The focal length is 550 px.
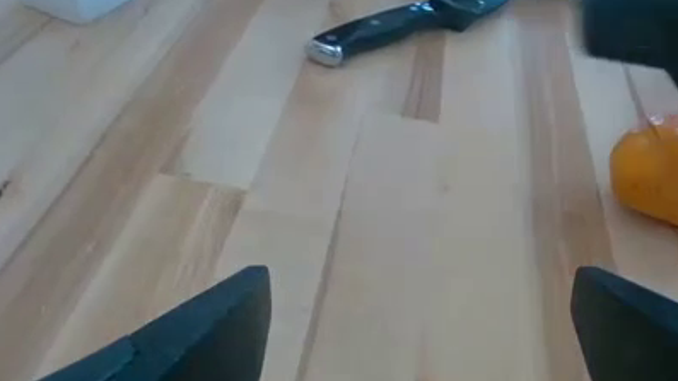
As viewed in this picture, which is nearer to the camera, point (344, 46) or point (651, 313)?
point (651, 313)

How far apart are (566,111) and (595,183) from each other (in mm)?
65

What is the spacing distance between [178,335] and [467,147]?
25.1 cm

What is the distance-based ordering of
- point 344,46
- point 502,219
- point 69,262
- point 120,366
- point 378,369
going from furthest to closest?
1. point 344,46
2. point 502,219
3. point 69,262
4. point 378,369
5. point 120,366

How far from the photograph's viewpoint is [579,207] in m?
0.278

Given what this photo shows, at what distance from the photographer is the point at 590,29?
129 mm

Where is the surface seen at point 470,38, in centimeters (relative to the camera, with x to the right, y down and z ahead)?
(9.5, -10.9, 39.2)

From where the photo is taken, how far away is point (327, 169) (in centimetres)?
28.2

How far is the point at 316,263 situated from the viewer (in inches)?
9.47

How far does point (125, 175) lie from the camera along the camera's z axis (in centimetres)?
26.8

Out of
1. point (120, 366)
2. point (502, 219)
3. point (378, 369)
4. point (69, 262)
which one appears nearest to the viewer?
point (120, 366)

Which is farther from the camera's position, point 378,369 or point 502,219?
point 502,219

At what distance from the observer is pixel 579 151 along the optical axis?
1.024 ft

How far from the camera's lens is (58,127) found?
0.942 feet

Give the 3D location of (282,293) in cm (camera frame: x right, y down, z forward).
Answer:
(-2.3, 4.2, 22.9)

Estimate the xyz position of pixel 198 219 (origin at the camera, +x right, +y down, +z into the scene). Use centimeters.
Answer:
(-6.2, 1.3, 25.3)

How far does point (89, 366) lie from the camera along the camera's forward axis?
0.067 metres

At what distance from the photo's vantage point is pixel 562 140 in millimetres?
317

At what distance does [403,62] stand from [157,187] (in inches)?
7.01

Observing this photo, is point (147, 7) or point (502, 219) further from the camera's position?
point (147, 7)

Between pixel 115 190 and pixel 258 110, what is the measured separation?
0.290 feet

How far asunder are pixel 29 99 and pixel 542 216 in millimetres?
271

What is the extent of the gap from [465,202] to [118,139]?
17.6 centimetres
